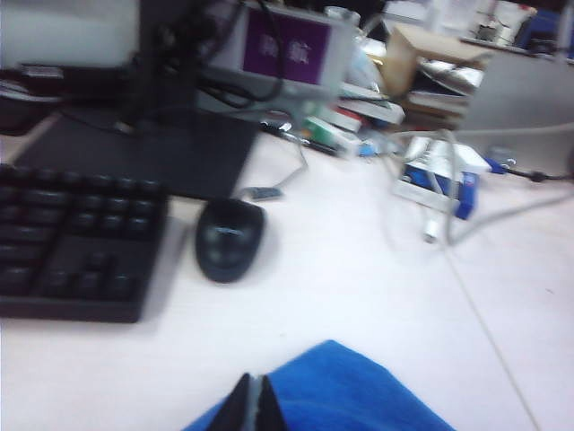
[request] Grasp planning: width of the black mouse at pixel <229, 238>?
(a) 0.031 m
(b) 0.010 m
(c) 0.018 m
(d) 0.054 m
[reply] d
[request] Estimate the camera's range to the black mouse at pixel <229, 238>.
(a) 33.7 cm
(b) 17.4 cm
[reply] a
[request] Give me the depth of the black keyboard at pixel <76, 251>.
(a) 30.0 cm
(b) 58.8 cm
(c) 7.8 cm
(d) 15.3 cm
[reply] a
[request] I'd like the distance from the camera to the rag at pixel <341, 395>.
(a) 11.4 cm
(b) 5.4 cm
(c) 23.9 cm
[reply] c
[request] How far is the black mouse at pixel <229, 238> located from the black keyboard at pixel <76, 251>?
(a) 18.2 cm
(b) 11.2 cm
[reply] b
